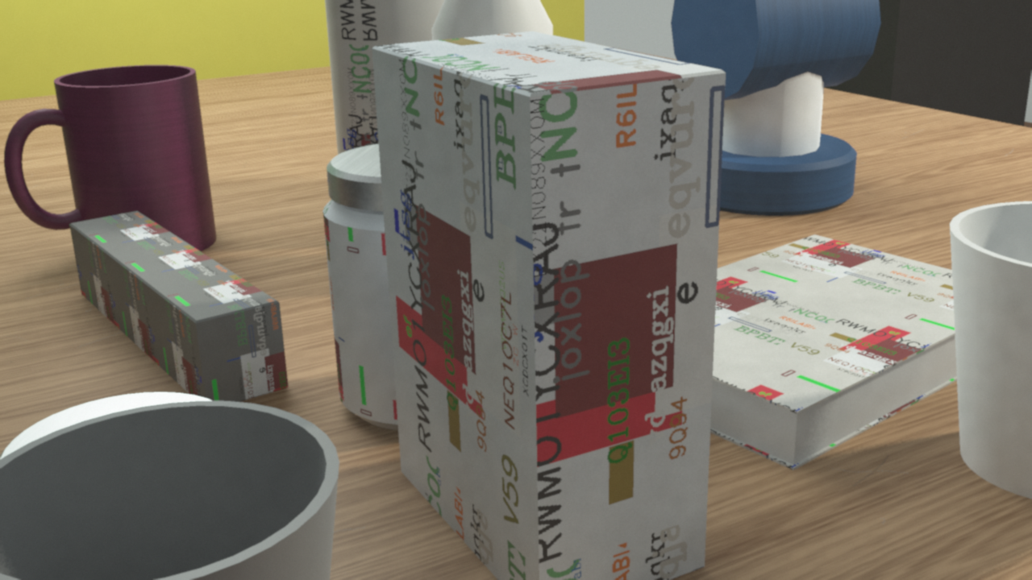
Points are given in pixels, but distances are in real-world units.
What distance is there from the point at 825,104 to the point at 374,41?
1.922ft

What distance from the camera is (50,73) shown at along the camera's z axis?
1230 mm

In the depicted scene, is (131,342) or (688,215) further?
(131,342)

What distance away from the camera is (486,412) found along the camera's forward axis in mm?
336

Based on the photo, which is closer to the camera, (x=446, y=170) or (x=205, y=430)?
(x=205, y=430)

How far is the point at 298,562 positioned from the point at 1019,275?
25.5 centimetres

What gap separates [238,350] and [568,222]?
0.761 ft

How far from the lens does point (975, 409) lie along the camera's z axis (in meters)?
0.399

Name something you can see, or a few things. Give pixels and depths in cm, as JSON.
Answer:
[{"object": "box", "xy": [181, 308], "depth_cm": 47.4}]

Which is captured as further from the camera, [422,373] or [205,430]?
[422,373]

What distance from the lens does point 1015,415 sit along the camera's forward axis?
1.256ft

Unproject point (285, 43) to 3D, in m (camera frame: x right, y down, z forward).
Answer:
(-0.287, -0.306, 1.353)

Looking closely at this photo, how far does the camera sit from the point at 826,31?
704 mm

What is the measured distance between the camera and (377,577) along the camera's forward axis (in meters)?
0.357

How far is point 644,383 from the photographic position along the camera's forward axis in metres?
0.321

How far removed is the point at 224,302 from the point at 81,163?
0.748 ft

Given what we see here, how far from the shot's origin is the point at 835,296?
20.38 inches

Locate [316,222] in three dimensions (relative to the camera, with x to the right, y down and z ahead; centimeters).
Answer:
(-13.5, -4.6, 73.9)
